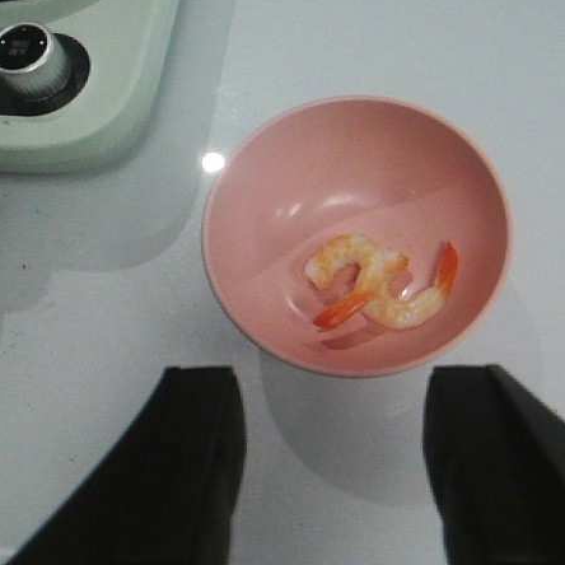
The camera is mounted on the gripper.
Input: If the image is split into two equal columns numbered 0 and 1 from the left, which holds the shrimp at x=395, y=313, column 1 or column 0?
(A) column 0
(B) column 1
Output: (B) column 1
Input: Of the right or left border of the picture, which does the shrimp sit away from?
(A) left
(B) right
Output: (A) left
